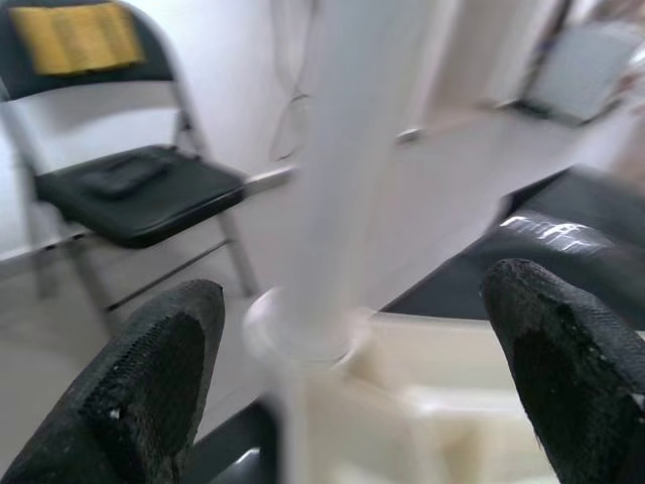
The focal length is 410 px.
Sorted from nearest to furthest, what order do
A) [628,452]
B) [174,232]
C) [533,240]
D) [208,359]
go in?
[628,452] → [208,359] → [533,240] → [174,232]

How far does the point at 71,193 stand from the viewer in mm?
893

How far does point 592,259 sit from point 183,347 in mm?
445

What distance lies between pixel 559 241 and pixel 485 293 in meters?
0.386

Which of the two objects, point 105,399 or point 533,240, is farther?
point 533,240

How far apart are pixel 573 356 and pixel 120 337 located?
77mm

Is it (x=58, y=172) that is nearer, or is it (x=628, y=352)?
(x=628, y=352)

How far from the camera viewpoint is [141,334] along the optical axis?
0.071 metres

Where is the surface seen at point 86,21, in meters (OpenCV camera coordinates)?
(-0.517, -0.471, 0.895)

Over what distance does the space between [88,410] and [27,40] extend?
1.087m

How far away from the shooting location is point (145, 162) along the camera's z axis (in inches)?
39.59

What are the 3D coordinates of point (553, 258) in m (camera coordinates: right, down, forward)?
(0.226, 0.021, 0.397)

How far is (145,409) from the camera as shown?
64 mm

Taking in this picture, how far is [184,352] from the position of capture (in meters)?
0.078

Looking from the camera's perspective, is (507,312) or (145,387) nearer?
(145,387)

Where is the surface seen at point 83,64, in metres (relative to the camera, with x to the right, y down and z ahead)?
(-0.534, -0.386, 0.912)

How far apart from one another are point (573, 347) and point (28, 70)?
1.125 metres

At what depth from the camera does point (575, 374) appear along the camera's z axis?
6.8cm

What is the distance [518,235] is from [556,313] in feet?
1.283

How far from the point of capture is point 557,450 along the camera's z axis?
72mm

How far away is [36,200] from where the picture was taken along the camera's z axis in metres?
0.924

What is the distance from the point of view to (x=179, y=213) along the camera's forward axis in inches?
35.61

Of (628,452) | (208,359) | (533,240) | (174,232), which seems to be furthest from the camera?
(174,232)
